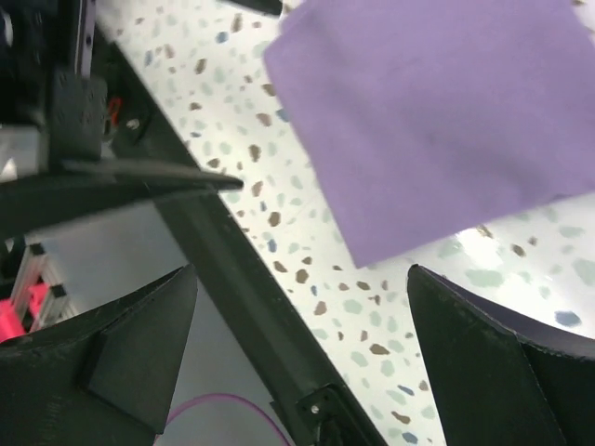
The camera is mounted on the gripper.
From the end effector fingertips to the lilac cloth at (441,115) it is 8.3 in.
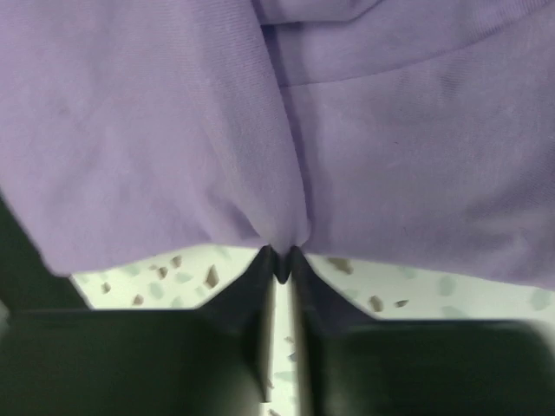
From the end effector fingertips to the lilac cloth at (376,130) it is 2.5 in.
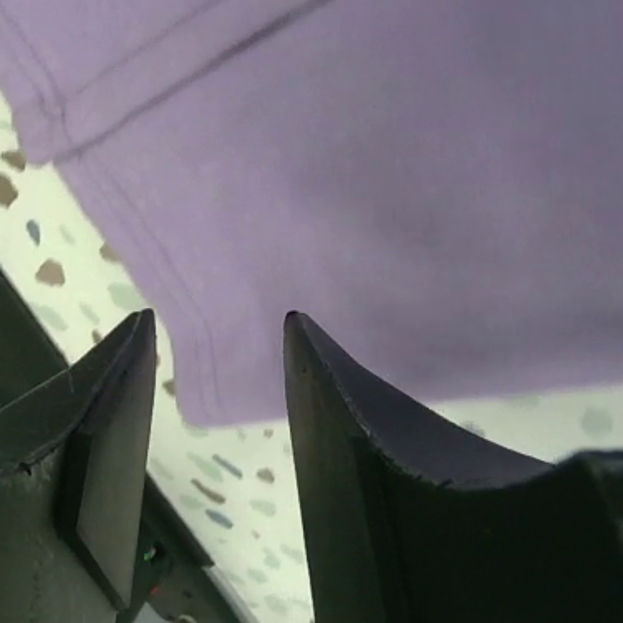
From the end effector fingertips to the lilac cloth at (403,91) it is 2.7 in.
